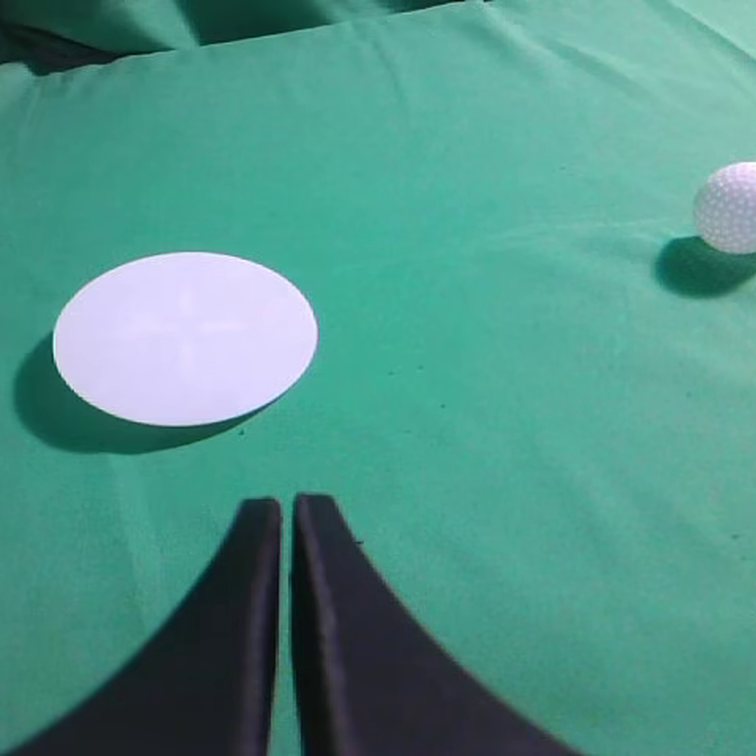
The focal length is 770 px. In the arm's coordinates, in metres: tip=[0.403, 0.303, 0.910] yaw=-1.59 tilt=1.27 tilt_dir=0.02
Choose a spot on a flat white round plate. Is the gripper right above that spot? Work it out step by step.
Flat white round plate: pixel (188, 336)
Spot straight below the gripper: below the picture
Offset right in the picture ≈ -0.057 m
Offset up in the picture ≈ 0.204 m
Picture right, in the arm's axes = (cos(yaw), sin(yaw)) = (cos(-1.59), sin(-1.59)) = (-0.019, -1.000)
Picture up, in the arm's axes = (-sin(yaw), cos(yaw)) = (1.000, -0.019)
Move = offset right × picture right + offset up × picture up = -0.057 × (-0.019, -1.000) + 0.204 × (1.000, -0.019) = (0.205, 0.053) m
Target = tip + move = (0.403, 0.303) + (0.205, 0.053) = (0.608, 0.356) m
Distance to move = √(0.205² + 0.053²) = 0.212 m
Lined up (within 0.02 m)? 0.212 ≥ 0.02, so no
